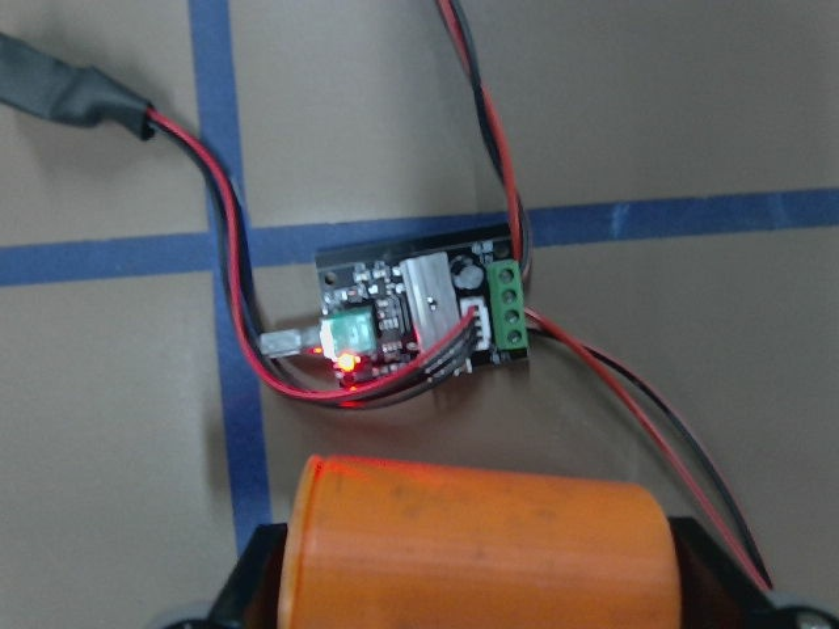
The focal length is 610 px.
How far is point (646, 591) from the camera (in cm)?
10.8
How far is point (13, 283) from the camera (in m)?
0.155
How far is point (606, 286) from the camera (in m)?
0.162
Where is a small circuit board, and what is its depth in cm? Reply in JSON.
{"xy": [420, 323], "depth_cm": 14.7}
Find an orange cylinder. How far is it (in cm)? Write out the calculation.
Location: (479, 544)
Endpoints: (286, 542), (674, 542)
Size in the image = 674 - 286 = 388 px
Physical size ≈ 7.2 cm
Depth = focal length · physical size / size in the image = 610 · 7.2 / 388 = 11.3 cm
